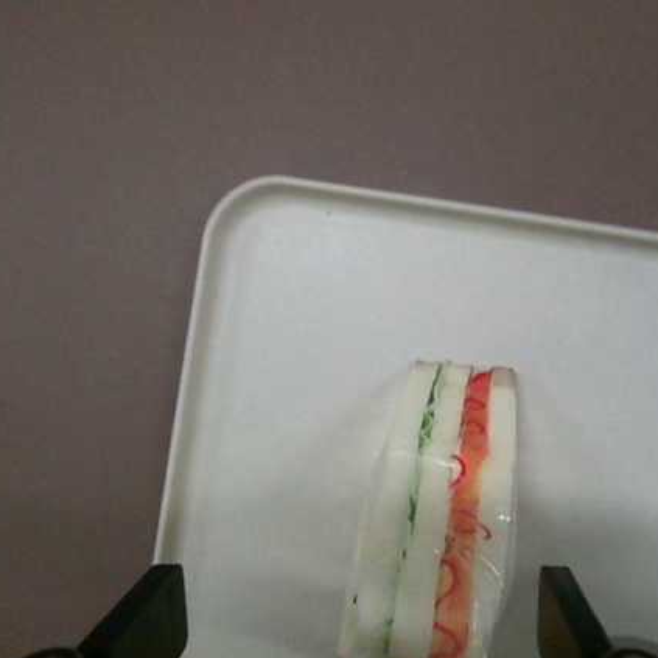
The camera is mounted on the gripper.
[request] What side-to-side motion aligns the claw with the sandwich at (436, 545)?
A. left by 2.1 cm
B. right by 2.1 cm
[reply] B
[request] Advance the TCP 3 cm along its approach direction: would it remain short of the sandwich at (436, 545)?
A. No
B. Yes
[reply] B
